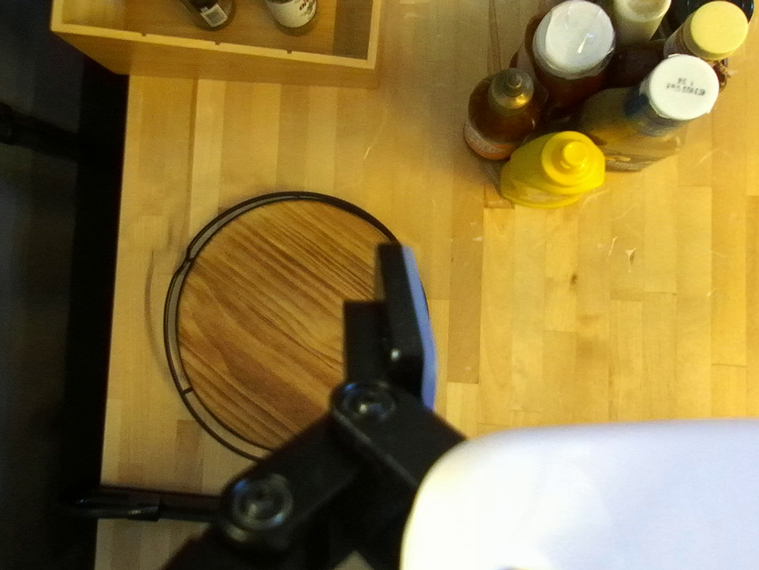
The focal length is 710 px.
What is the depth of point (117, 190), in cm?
97.9
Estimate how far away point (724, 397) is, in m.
0.61
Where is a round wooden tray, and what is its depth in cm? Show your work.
Location: (279, 262)
Edge pixels: (213, 435), (311, 193)
Span in the image = sqrt((311 - 213)^2 + (435 - 193)^2) = 261 px
Actual span: about 24.0 cm
Distance = focal length * actual span / span in the image = 710 * 24.0 / 261 = 65.3 cm
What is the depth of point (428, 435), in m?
0.10
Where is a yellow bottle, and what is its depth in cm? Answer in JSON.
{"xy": [554, 168], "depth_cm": 51.7}
